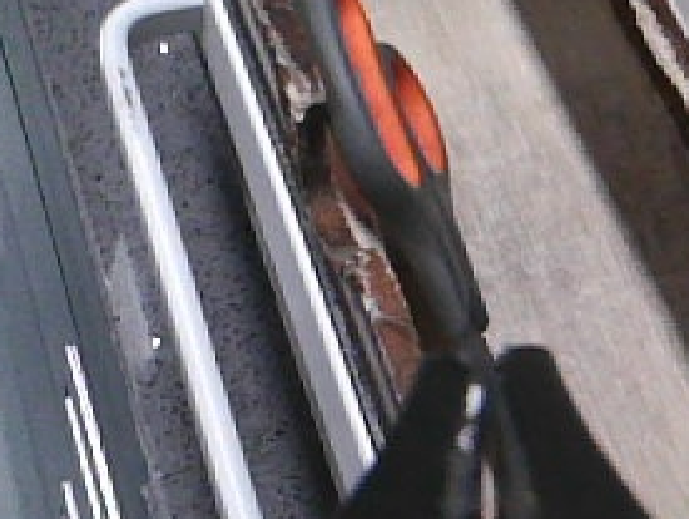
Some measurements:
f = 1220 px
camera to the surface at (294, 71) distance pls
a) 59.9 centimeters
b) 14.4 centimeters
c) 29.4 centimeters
c
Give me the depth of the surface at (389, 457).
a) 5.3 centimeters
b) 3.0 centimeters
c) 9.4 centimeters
c
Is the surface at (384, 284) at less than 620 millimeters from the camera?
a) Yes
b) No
a
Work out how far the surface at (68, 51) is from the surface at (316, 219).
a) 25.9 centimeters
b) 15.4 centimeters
a
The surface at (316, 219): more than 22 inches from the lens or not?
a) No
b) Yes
a
